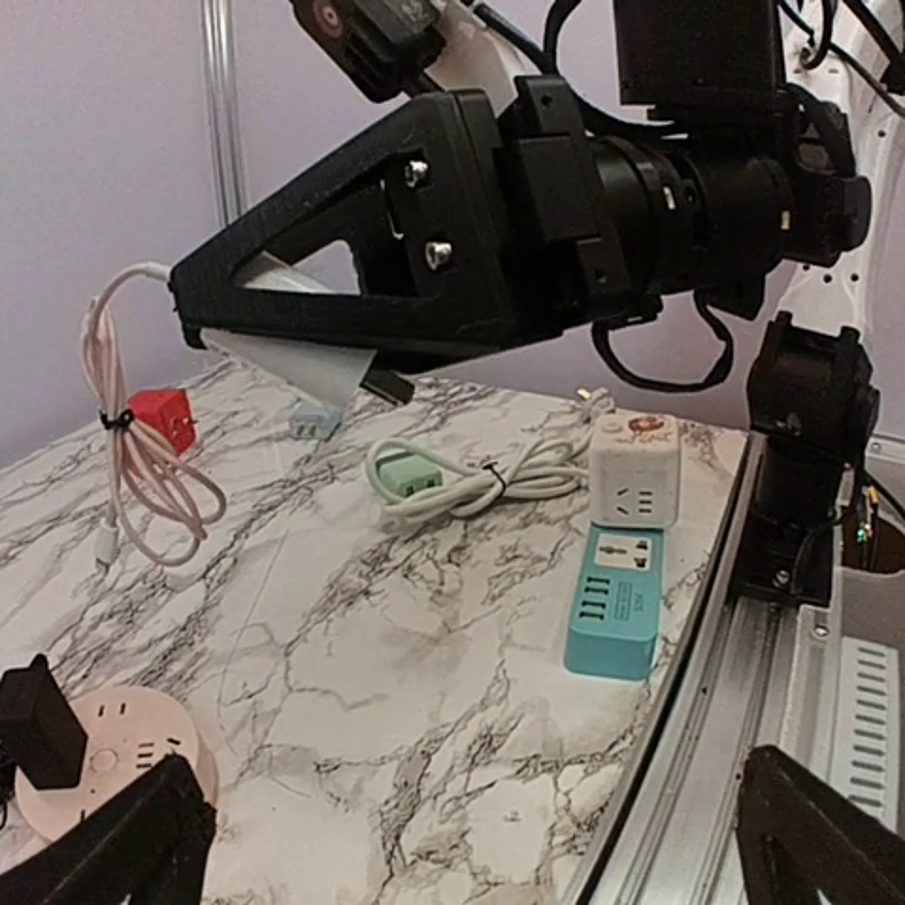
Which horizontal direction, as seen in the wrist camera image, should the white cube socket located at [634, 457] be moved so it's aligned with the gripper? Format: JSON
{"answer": "left"}
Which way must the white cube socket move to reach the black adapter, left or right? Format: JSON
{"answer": "left"}
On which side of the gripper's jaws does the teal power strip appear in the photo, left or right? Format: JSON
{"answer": "right"}
